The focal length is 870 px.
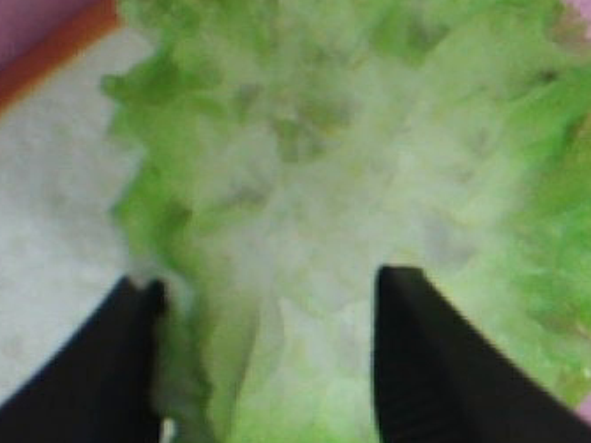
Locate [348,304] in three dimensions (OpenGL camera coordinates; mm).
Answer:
(7, -11, -119)

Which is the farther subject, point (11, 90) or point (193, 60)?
point (11, 90)

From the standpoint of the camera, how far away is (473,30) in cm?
12.1

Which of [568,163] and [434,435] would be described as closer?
[434,435]

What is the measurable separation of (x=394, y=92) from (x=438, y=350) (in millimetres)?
37

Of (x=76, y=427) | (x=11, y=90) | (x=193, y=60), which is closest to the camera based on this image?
(x=76, y=427)

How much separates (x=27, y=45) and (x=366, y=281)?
2.92 inches

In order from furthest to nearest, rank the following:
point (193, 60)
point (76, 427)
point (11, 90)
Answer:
point (11, 90) > point (193, 60) > point (76, 427)

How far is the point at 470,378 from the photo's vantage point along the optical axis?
0.09 metres

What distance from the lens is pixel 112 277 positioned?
0.15 m

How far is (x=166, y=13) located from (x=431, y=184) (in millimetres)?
43

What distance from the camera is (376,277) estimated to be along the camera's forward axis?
0.397ft

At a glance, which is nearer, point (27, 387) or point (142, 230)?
point (27, 387)

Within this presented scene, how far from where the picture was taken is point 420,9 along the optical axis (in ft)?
0.39

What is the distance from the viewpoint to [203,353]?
4.36 inches

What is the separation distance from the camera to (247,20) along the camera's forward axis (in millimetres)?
114

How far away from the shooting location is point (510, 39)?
0.12 meters

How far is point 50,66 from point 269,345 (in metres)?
0.06

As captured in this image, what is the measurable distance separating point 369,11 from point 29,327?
0.250 ft

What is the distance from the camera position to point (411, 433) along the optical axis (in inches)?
4.09

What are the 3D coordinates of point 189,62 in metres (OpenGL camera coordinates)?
(-0.014, 0.021, -0.112)

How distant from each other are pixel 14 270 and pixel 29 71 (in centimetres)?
3.2

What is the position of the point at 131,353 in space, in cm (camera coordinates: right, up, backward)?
(-1.8, -1.4, -9.7)
